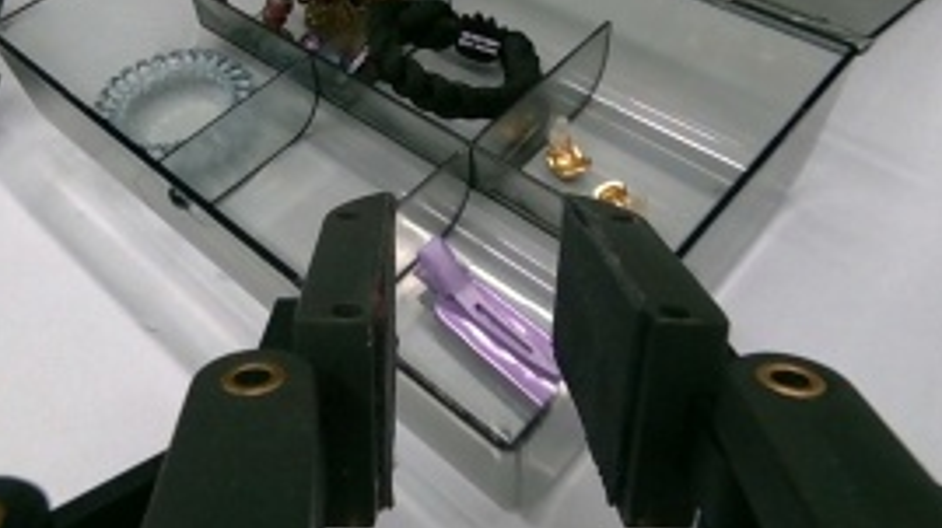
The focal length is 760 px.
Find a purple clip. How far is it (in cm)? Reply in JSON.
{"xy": [481, 316], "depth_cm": 18.1}
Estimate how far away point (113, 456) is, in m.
0.17
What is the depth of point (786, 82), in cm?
22.4
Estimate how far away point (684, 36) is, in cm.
23.9
